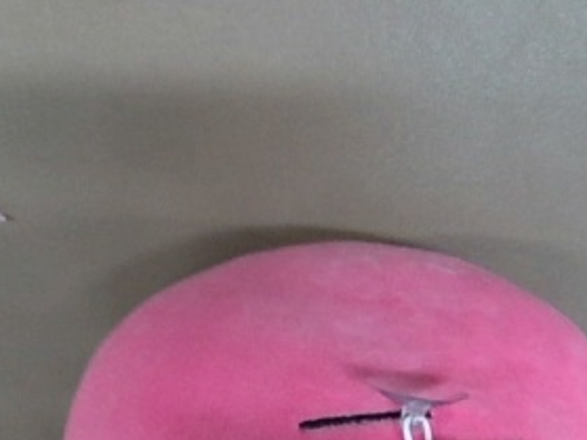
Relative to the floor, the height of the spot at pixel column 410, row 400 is 12.0 cm.
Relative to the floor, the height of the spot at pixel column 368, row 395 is 12.0 cm.
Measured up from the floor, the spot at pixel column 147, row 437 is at 11.7 cm.
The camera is 31.1 cm above the floor.
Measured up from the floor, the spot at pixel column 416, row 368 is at 11.1 cm.
